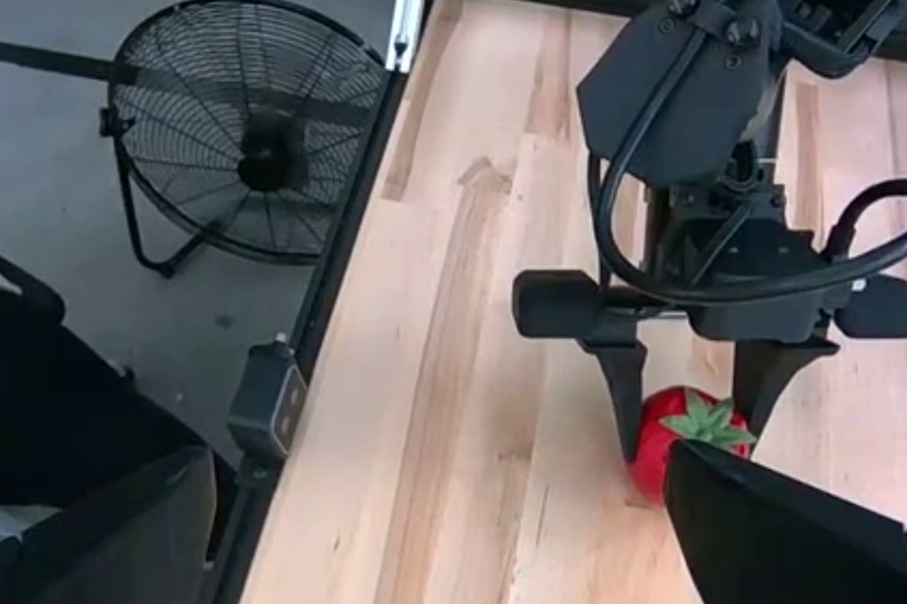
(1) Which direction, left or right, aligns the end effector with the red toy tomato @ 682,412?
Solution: right
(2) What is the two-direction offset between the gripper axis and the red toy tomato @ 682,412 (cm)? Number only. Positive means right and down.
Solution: (14.1, 9.6)
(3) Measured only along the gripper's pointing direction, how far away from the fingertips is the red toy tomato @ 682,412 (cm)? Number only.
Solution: 23.6
